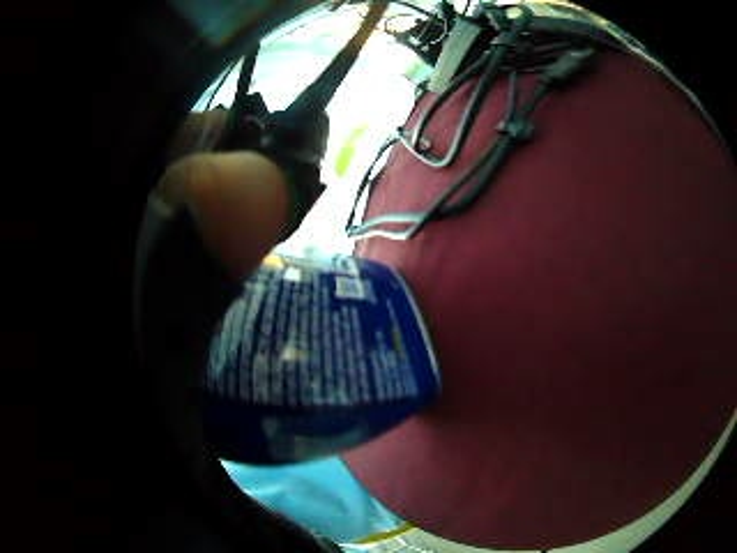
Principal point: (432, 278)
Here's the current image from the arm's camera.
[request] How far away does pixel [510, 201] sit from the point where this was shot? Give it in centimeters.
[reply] around 6.8 centimeters
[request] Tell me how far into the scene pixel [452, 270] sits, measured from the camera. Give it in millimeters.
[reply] around 91 millimeters
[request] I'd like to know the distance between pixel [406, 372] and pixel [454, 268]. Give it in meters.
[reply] around 0.052 meters
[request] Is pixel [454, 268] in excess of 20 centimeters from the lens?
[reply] no
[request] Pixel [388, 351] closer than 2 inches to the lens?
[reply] no
